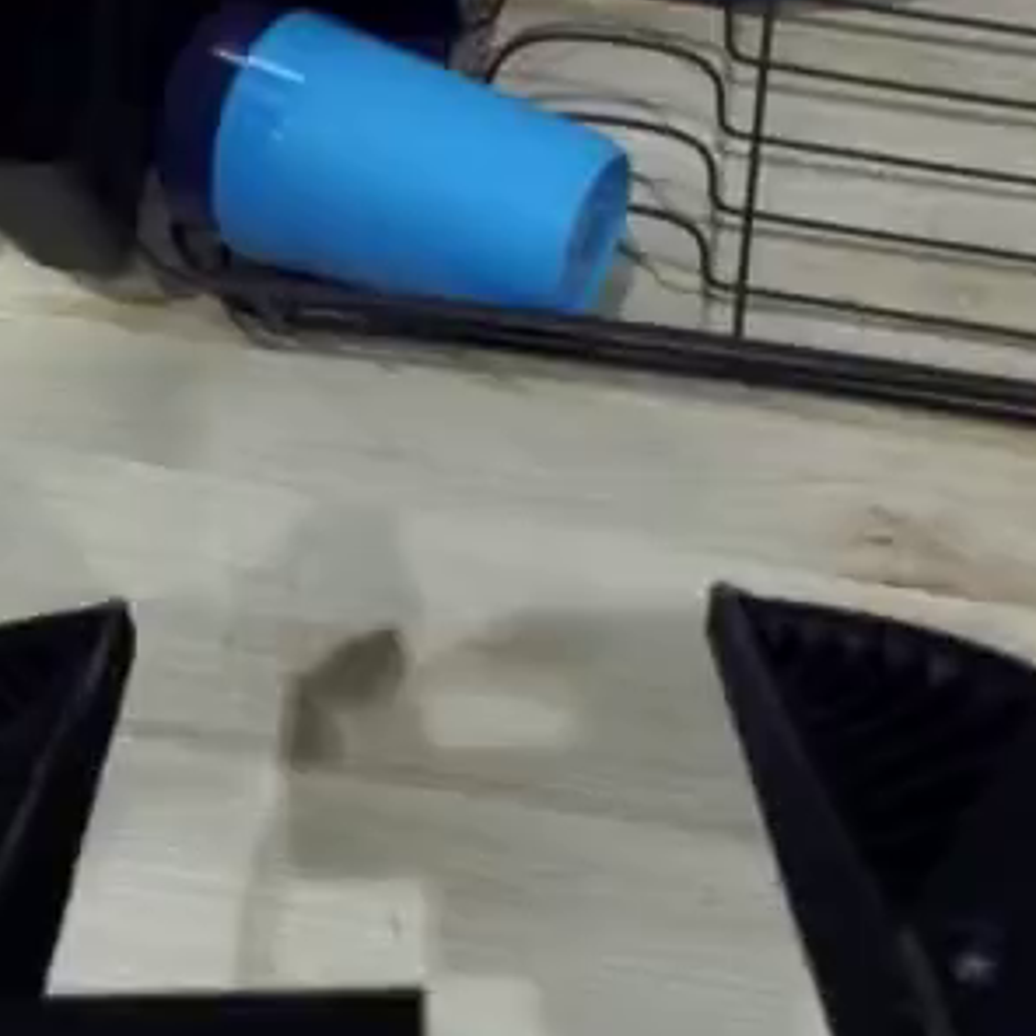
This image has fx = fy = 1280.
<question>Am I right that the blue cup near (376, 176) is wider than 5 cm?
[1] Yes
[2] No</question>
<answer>[1] Yes</answer>
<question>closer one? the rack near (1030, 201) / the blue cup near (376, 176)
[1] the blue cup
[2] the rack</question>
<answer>[1] the blue cup</answer>
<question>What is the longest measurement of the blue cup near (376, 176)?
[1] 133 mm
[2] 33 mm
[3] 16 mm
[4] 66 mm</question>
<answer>[1] 133 mm</answer>
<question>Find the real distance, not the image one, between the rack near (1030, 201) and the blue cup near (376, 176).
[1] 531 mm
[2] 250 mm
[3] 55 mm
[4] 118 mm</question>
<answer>[2] 250 mm</answer>
